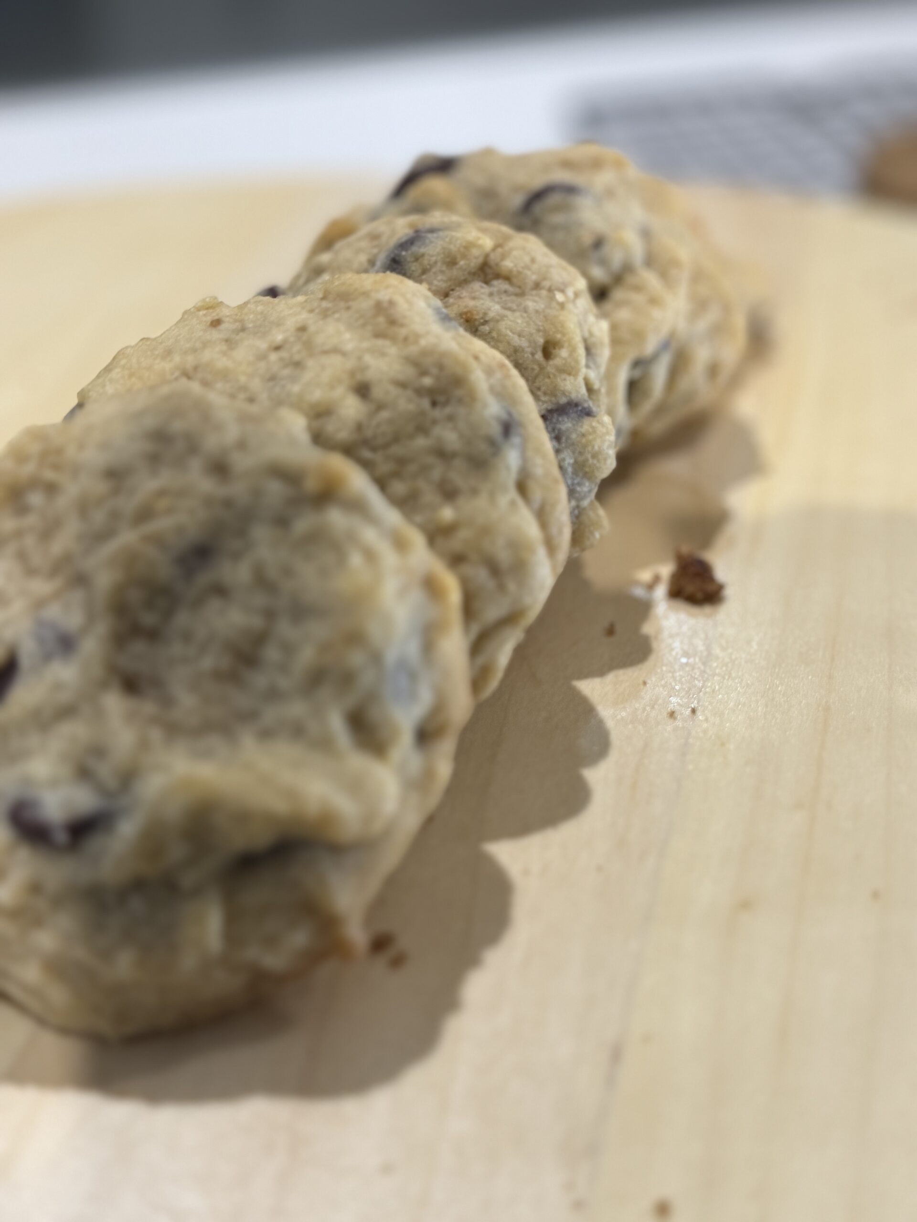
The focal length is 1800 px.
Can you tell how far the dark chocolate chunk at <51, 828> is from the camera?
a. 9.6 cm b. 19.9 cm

b

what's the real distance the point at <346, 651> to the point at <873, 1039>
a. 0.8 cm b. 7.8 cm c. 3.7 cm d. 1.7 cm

b

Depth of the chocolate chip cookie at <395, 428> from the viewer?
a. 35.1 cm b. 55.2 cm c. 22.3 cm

c

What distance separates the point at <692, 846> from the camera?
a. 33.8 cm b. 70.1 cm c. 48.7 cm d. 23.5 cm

d

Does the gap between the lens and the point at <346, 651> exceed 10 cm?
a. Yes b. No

a

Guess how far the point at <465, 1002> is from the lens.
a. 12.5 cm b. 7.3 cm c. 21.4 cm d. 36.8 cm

c

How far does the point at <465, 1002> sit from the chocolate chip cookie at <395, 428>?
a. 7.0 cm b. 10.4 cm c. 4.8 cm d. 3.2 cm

a

